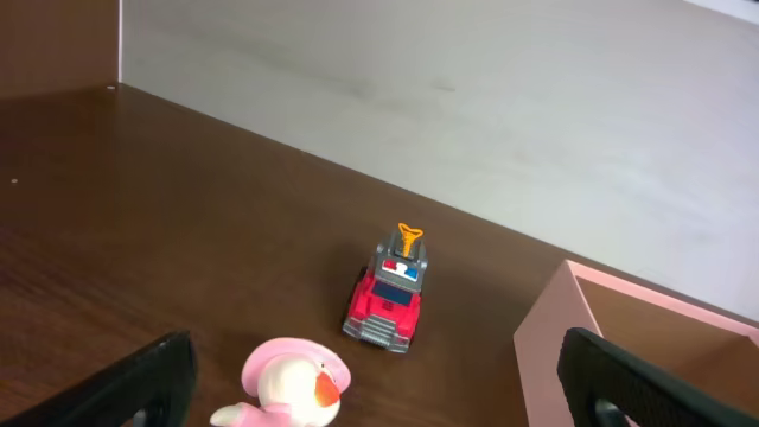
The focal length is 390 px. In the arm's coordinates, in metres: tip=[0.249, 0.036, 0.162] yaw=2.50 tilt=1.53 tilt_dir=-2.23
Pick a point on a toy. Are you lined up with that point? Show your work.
Toy: pixel (381, 319)
Where the gripper would land if it went straight down: below the picture
Offset right in the picture ≈ 0.046 m
Offset up in the picture ≈ 0.162 m
Picture right, in the arm's axes = (cos(yaw), sin(yaw)) = (cos(2.50), sin(2.50)) = (-0.801, 0.598)
Picture up, in the arm's axes = (-sin(yaw), cos(yaw)) = (-0.598, -0.801)
Move = offset right × picture right + offset up × picture up = 0.046 × (-0.801, 0.598) + 0.162 × (-0.598, -0.801) = (-0.134, -0.102) m
Target = tip + move = (0.249, 0.036) + (-0.134, -0.102) = (0.115, -0.066) m
Distance to move = √((-0.134)² + (-0.102)²) = 0.168 m
Lined up (within 0.02 m)? 0.168 ≥ 0.02, so no
